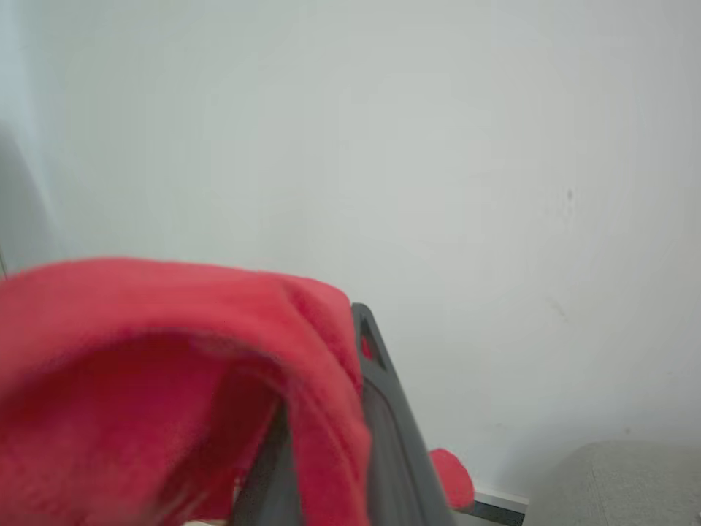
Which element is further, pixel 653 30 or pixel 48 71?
pixel 48 71

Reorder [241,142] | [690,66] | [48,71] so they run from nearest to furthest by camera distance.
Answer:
[690,66] → [241,142] → [48,71]

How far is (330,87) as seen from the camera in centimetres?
53.3

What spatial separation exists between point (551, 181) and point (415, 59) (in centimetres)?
23.7

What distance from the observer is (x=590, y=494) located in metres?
0.358

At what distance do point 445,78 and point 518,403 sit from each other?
0.491m

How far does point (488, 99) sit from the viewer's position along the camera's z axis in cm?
46.4

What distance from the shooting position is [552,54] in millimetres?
427

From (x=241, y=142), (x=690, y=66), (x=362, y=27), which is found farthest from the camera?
(x=241, y=142)

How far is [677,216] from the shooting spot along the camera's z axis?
1.370 feet

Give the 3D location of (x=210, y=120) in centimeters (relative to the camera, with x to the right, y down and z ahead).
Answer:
(-23.7, -24.0, 62.0)

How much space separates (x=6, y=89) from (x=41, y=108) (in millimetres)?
124

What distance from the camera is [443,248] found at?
53.1 centimetres

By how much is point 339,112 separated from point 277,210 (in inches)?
7.32

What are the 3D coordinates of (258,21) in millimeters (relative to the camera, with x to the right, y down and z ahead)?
(-136, -356, 545)

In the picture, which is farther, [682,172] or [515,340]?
[515,340]

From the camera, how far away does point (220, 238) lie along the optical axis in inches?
26.59

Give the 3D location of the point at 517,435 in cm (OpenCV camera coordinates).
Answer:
(27.7, 28.4, 56.4)

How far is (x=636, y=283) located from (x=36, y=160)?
117.0 centimetres

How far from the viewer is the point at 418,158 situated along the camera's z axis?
51.3 centimetres

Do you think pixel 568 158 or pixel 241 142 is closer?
pixel 568 158

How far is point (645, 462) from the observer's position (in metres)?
0.351

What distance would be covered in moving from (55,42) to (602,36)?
92.3 centimetres
